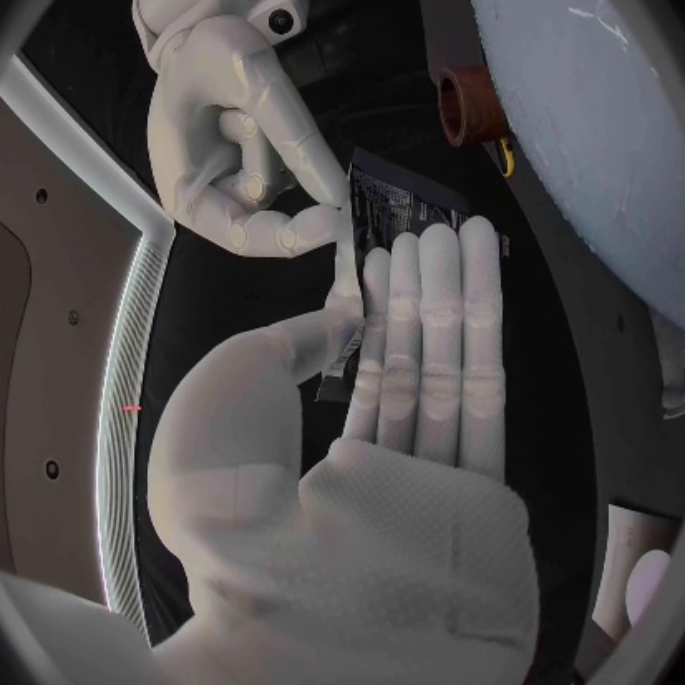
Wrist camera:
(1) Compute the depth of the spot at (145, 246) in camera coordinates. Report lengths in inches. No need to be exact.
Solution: 40 in.
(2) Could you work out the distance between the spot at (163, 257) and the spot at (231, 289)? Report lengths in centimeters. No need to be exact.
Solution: 82 cm.
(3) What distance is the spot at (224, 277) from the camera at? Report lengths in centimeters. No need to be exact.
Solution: 91 cm.
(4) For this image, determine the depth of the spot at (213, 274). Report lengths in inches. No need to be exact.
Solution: 37 in.
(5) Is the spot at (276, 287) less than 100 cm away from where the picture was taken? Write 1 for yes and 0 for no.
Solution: 1
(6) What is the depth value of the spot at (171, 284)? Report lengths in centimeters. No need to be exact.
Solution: 109 cm.
